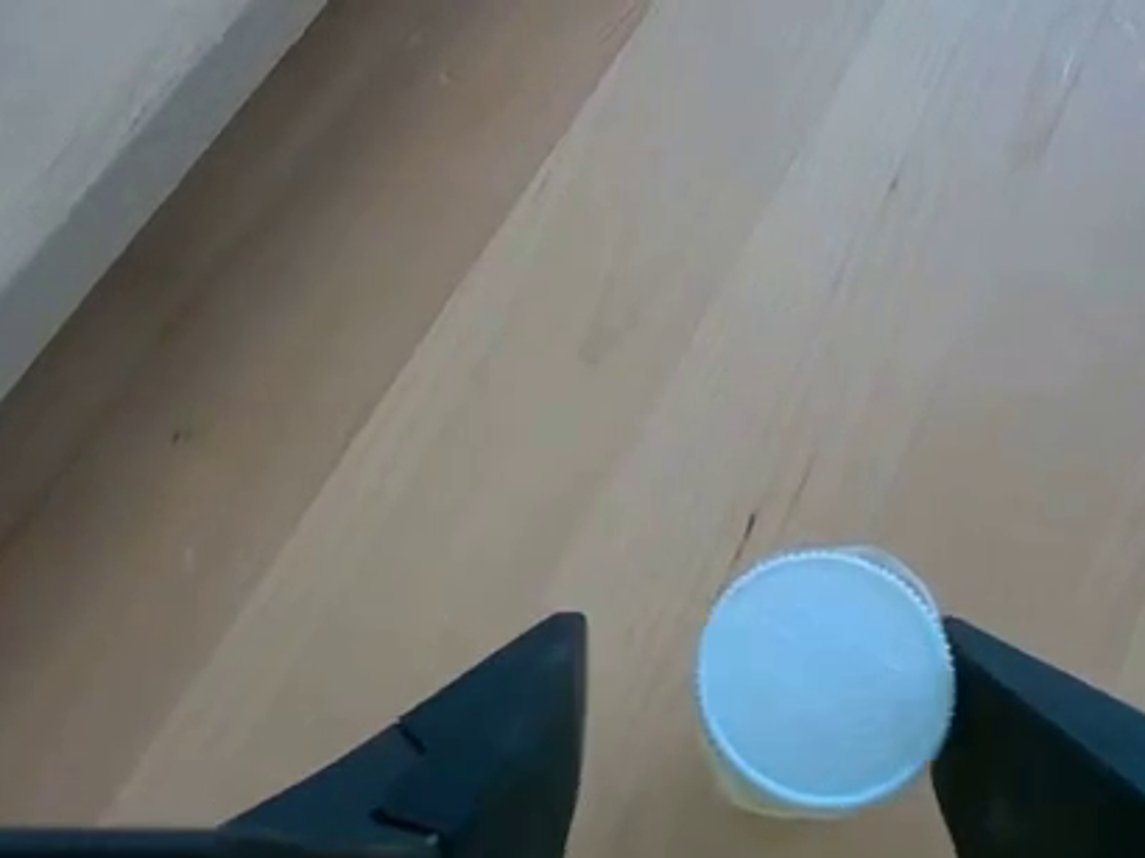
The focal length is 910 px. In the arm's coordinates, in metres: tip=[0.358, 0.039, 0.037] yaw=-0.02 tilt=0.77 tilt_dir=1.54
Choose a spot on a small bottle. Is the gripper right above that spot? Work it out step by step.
Small bottle: pixel (825, 686)
Going straight down, the gripper lands at: (753, 668)
Error right in the picture ≈ 0.006 m
Error up in the picture ≈ -0.005 m
Picture right, in the arm's axes = (cos(yaw), sin(yaw)) = (cos(-0.02), sin(-0.02)) = (1.000, -0.020)
Picture up, in the arm's axes = (-sin(yaw), cos(yaw)) = (0.020, 1.000)
Move = error right · picture right + error up · picture up = 0.006 · (1.000, -0.020) + (-0.005) · (0.020, 1.000) = (0.006, -0.005) m
Goal = tip + move = (0.358, 0.039) + (0.006, -0.005) = (0.364, 0.034) m
Length of the move = √(0.006² + (-0.005)²) = 0.008 m
Lined up (within 0.02 m)? 0.008 < 0.02, so yes
